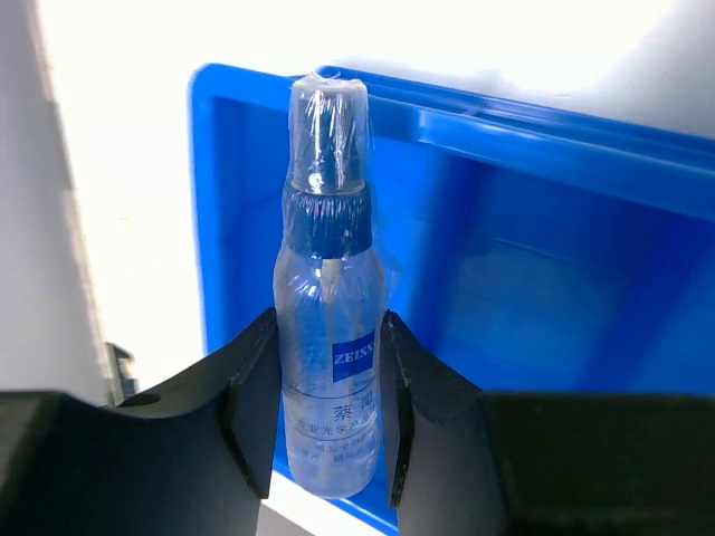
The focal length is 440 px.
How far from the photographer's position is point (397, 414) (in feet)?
0.276

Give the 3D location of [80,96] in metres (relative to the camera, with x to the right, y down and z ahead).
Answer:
(-0.190, -0.125, 0.308)

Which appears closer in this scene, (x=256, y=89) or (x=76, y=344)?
(x=256, y=89)

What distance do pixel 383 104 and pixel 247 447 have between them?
98 millimetres

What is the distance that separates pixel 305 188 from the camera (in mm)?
108

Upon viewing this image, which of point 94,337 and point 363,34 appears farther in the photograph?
point 94,337

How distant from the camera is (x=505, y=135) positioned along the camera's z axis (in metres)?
0.114

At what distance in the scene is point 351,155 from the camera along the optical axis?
106 millimetres

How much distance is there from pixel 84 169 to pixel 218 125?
0.250m

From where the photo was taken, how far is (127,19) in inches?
10.24

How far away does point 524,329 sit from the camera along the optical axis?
22.3 cm

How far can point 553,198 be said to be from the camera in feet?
0.626

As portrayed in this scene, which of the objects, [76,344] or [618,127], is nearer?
[618,127]

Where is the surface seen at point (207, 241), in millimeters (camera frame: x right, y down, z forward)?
(-59, -13, 183)

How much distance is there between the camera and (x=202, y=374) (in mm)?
89

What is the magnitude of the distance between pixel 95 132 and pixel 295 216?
0.920ft

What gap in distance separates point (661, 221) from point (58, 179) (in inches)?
16.75

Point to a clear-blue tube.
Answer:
(329, 280)
